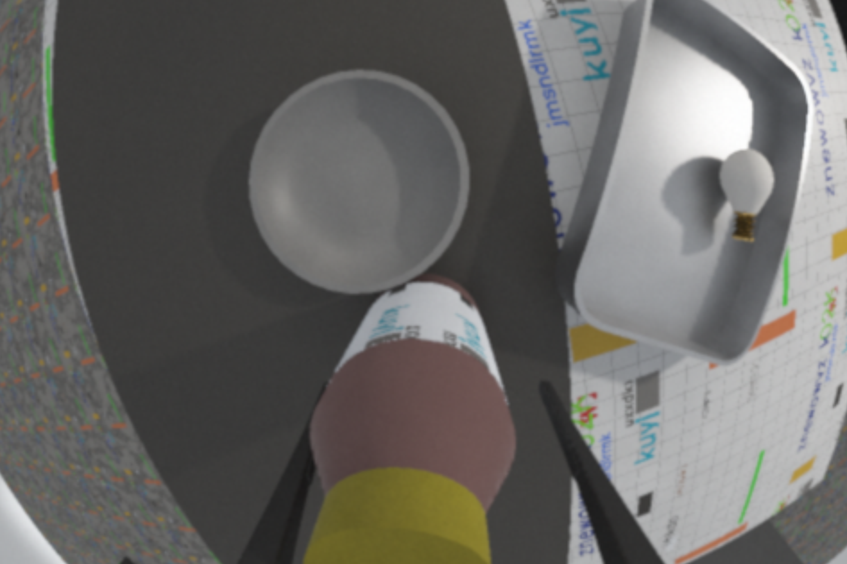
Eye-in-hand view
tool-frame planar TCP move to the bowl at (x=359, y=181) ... left by 1.1 in / up by 2.2 in
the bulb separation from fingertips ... 5.8 in
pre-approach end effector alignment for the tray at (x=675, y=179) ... right by 4.1 in / up by 2.5 in
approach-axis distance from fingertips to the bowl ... 2.1 in
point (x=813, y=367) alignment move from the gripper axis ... right by 10.4 in / down by 1.6 in
